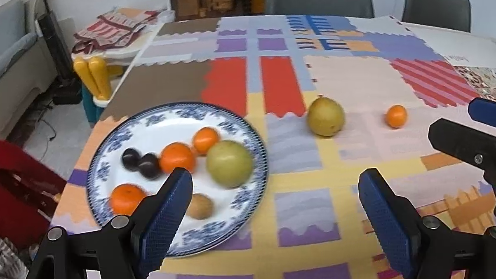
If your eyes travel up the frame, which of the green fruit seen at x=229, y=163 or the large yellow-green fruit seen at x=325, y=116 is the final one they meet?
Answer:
the large yellow-green fruit
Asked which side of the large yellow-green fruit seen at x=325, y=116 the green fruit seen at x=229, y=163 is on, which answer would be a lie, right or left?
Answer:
right
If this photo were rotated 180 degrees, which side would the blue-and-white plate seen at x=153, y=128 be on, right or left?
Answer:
right
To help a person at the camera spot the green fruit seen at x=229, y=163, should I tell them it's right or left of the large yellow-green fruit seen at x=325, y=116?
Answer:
left
